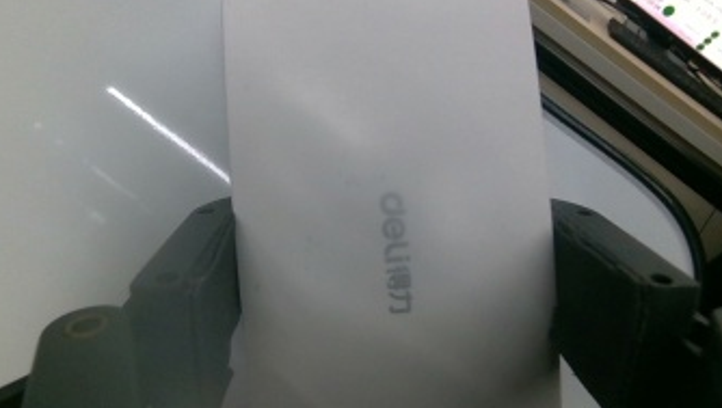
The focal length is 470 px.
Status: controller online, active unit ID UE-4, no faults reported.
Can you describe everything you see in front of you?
A pale, flat-faced object with grey "deli 得力" lettering sits between my two dark gripper jaws. Behind it is a glossy white surface with a bright streak of reflected light on the left. On the right there is a dark curved edge or cable, and part of a lit screen shows in the top right corner.
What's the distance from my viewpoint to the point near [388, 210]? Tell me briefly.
Close to 8.6 cm.
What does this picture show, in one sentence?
It shows a pale object with a brand name printed on it between two dark gripper jaws, over a shiny white surface.
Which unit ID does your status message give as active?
UE-4
